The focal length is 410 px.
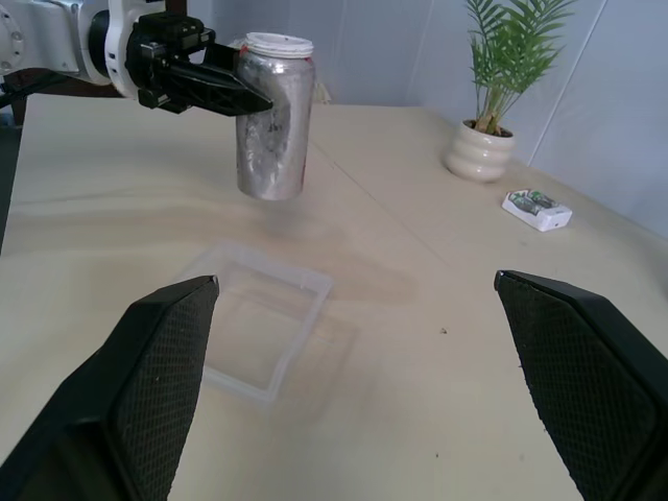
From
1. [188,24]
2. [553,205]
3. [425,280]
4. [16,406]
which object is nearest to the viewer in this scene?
[16,406]

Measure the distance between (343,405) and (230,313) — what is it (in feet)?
0.375

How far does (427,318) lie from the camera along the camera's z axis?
362 millimetres

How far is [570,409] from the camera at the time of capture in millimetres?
74

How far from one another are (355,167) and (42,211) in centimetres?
39.6

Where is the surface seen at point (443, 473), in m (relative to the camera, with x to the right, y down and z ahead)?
(0.069, 0.135, 0.245)

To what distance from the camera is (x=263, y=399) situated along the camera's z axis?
26.5 centimetres

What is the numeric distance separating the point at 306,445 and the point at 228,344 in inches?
3.66

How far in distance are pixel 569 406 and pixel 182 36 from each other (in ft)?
1.059

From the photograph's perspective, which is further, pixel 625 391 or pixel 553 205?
pixel 553 205

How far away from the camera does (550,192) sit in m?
0.671

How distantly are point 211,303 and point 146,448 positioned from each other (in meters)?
0.036

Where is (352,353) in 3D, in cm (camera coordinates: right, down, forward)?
(1.8, 8.0, 31.4)

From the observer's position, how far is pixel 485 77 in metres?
0.620

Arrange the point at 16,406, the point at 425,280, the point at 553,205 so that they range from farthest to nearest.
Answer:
the point at 553,205, the point at 425,280, the point at 16,406

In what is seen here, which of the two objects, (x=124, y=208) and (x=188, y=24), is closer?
(x=188, y=24)

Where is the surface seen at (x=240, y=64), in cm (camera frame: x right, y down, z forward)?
(-6.2, -12.8, 28.6)

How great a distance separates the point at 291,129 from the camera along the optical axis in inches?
12.13

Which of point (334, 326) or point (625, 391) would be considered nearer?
point (625, 391)

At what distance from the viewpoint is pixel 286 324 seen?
0.326 metres

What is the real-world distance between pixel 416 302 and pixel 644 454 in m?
0.323

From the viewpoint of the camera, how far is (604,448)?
65 millimetres

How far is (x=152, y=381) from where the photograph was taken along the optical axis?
6.6 cm
